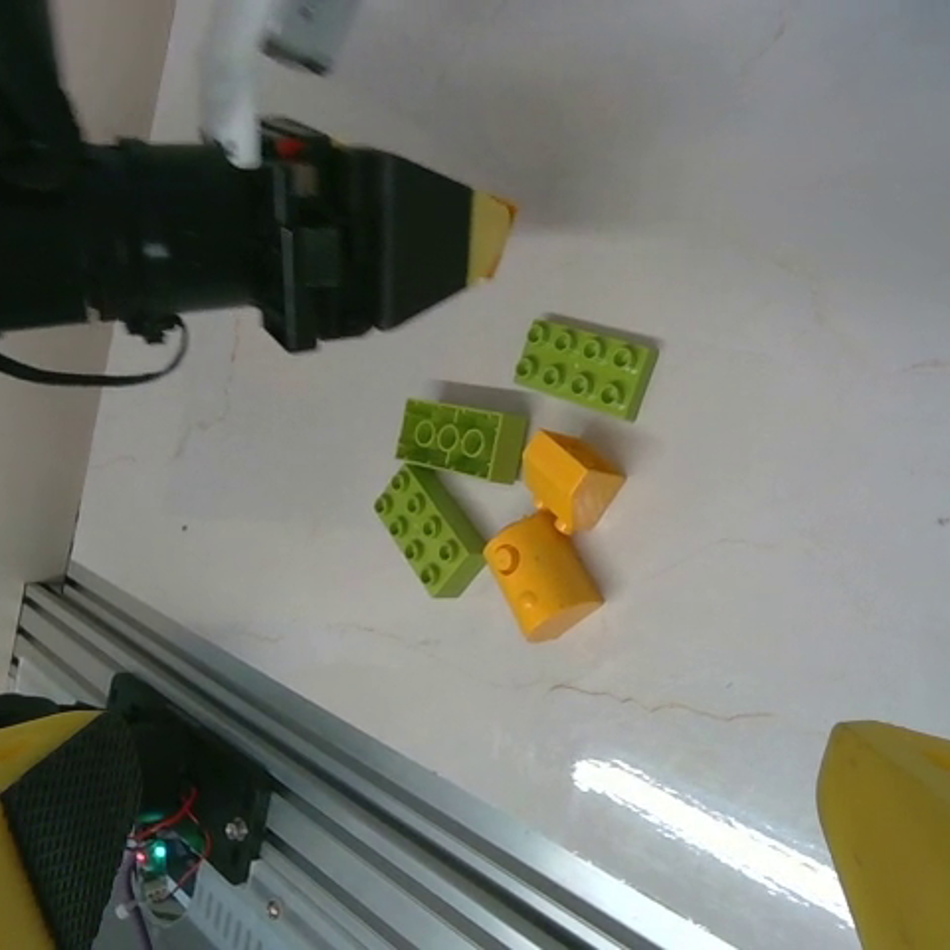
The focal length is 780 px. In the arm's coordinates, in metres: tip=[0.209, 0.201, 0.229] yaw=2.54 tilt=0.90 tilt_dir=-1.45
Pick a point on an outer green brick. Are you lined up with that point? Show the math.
Outer green brick: at (448, 436)
Going straight down, the gripper lands at: (890, 660)
Error right in the picture ≈ -0.182 m
Error up in the picture ≈ 0.098 m
Picture right, in the arm's axes = (cos(yaw), sin(yaw)) = (cos(2.54), sin(2.54)) = (-0.824, 0.566)
Picture up, in the arm's axes = (-sin(yaw), cos(yaw)) = (-0.566, -0.824)
Move = error right × picture right + error up × picture up = -0.182 × (-0.824, 0.566) + 0.098 × (-0.566, -0.824) = (0.095, -0.184) m
Target = tip + move = (0.209, 0.201) + (0.095, -0.184) = (0.304, 0.017) m
Distance to move = √(0.095² + (-0.184)²) = 0.207 m
Lined up (within 0.02 m)? 0.207 ≥ 0.02, so no
